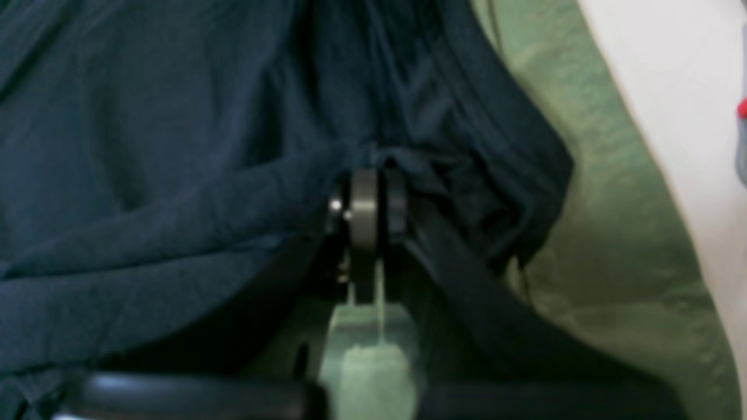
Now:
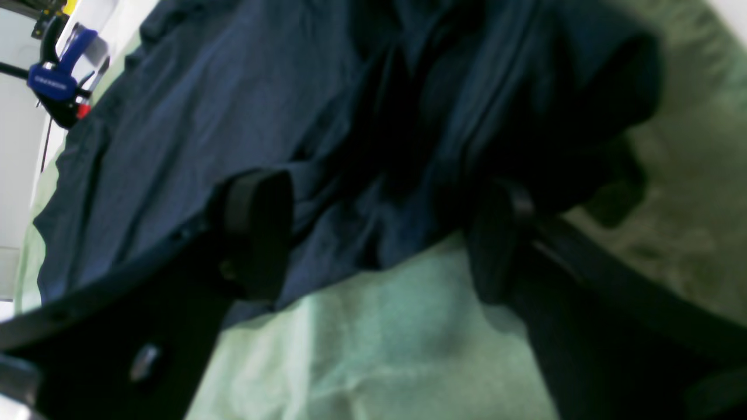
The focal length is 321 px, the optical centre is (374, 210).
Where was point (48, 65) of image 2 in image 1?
out of view
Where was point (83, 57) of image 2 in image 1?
out of view
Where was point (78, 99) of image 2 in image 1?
out of view
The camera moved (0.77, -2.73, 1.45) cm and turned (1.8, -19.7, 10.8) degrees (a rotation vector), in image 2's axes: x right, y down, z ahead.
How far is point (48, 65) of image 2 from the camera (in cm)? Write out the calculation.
Same point in image 1: out of view, so can't triangulate
Depth ≈ 41.2 cm
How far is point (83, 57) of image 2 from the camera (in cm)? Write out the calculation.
Same point in image 1: out of view, so can't triangulate
Depth ≈ 49.9 cm
